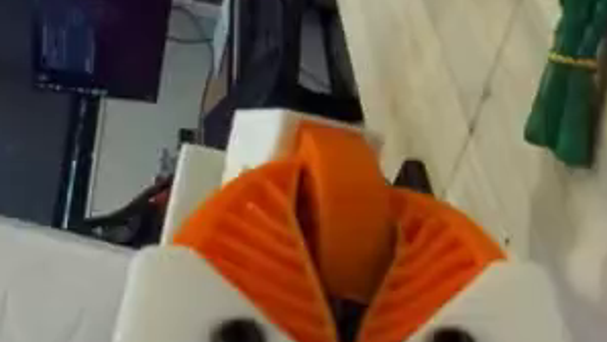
In this photo, of point (x=149, y=320) and point (x=597, y=334), the one closer to the camera is point (x=149, y=320).
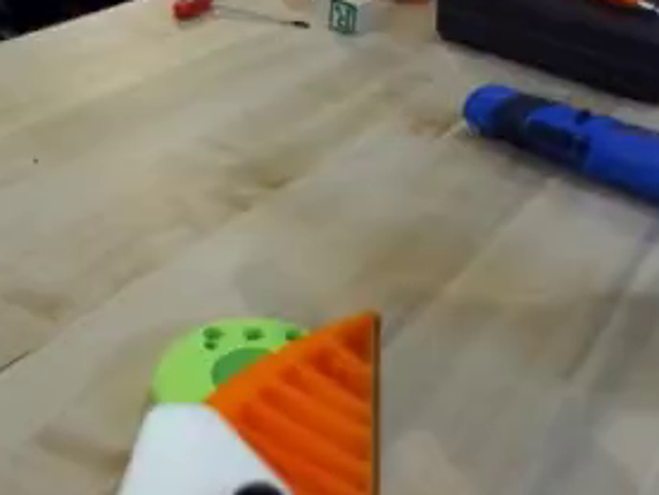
In this photo, of point (x=20, y=89) and point (x=469, y=386), the one closer to the camera is point (x=469, y=386).
